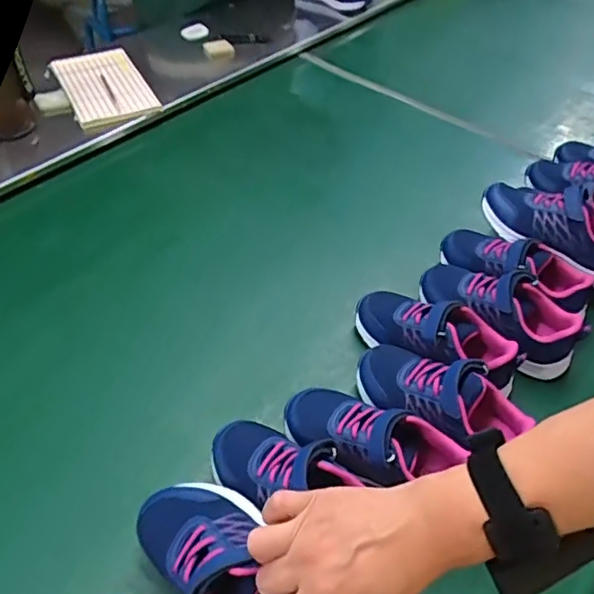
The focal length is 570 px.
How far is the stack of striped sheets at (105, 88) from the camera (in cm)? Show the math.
Edges: (49, 65), (161, 109)
True size across the view: about 19.4 cm
Size in the image = sqrt((161 - 49)^2 + (109 - 65)^2) = 120 px
Depth = focal length * true size / size in the image = 570 * 19.4 / 120 = 92.2 cm
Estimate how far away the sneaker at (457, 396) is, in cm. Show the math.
Edges: (363, 354), (530, 428)
True size across the view: about 16.8 cm
Size in the image = sqrt((530 - 363)^2 + (428 - 354)^2) = 183 px
Depth = focal length * true size / size in the image = 570 * 16.8 / 183 = 52.3 cm
